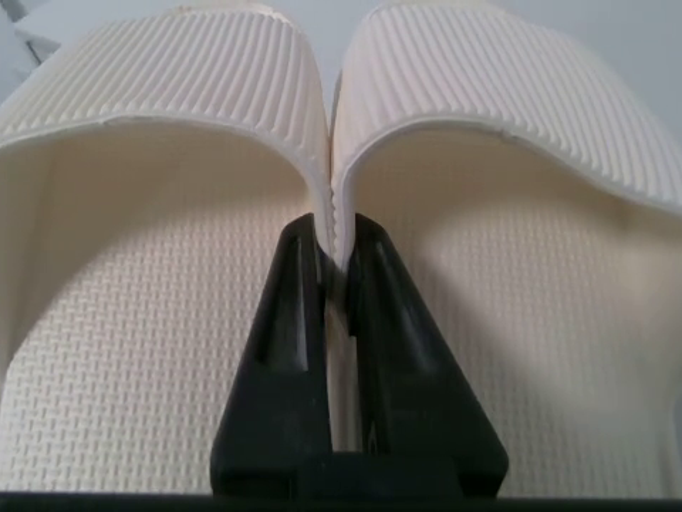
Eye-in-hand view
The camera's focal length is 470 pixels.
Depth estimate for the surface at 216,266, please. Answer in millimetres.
around 204 mm
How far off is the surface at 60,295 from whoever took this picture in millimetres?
around 184 mm
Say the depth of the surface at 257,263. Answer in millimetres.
around 206 mm
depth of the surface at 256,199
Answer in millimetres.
around 208 mm
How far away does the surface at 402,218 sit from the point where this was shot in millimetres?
around 200 mm
